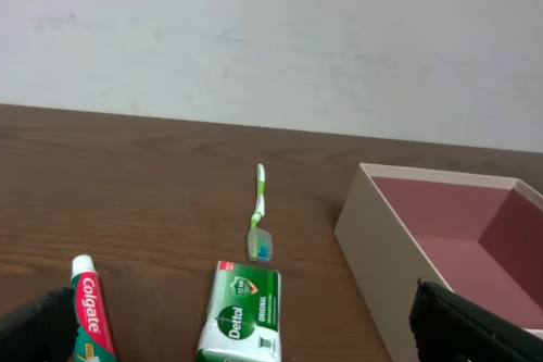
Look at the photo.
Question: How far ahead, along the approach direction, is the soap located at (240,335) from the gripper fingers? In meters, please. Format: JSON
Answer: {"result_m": 0.100}

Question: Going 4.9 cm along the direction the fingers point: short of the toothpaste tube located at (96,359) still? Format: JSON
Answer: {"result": true}

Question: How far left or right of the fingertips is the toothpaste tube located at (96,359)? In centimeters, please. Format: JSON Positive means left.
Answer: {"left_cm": 9.2}

